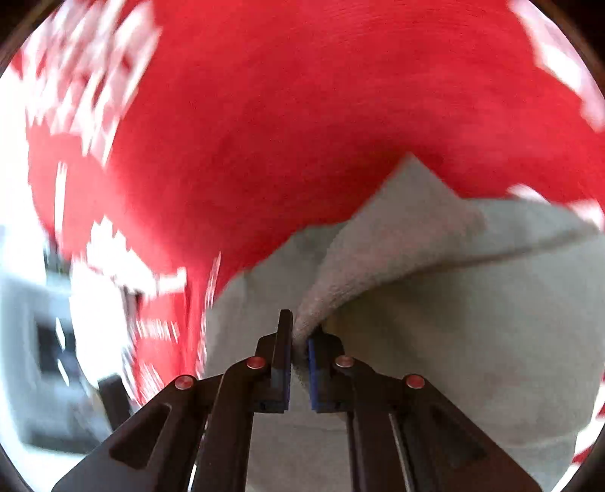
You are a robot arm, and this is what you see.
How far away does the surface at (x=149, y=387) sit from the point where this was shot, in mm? Along the camera's viewing axis, the surface at (x=149, y=387) is 513 mm out.
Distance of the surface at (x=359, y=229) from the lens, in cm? From the viewpoint of this photo, the surface at (x=359, y=229) is 13.1 cm away.
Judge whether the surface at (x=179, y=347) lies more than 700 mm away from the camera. no
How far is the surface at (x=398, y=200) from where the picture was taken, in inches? The range from the camera to the surface at (x=398, y=200) is 5.1 in.
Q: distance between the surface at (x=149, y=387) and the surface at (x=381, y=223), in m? Measured point to point, the surface at (x=149, y=387) and the surface at (x=381, y=223) are 0.752 m apart.
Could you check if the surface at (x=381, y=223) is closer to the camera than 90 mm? no
